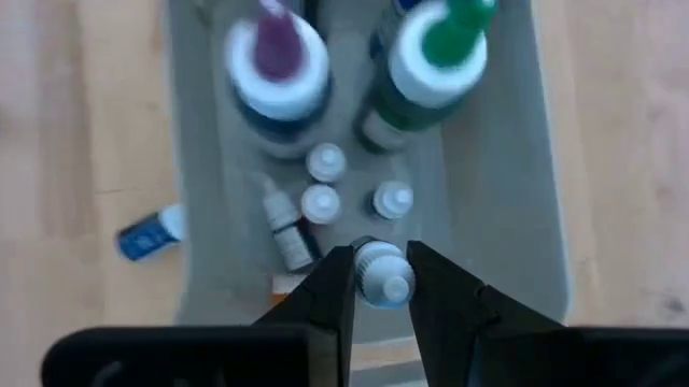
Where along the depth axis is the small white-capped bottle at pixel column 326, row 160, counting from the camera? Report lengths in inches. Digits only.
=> 6.0
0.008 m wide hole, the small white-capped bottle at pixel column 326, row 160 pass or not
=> no
